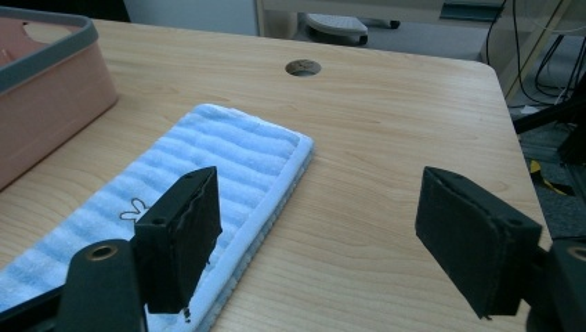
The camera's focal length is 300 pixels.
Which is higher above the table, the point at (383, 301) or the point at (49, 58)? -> The point at (49, 58).
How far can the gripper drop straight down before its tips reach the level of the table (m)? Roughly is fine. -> ~0.11 m.
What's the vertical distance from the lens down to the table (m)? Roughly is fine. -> ~0.19 m.
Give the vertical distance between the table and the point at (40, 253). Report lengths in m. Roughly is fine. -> ~0.02 m.
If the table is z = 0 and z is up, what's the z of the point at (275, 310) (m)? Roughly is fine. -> ~0.00 m.
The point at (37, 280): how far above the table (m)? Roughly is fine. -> ~0.02 m.
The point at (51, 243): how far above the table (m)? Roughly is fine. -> ~0.02 m.
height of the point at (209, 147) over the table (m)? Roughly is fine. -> ~0.02 m.
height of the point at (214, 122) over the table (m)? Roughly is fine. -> ~0.02 m.
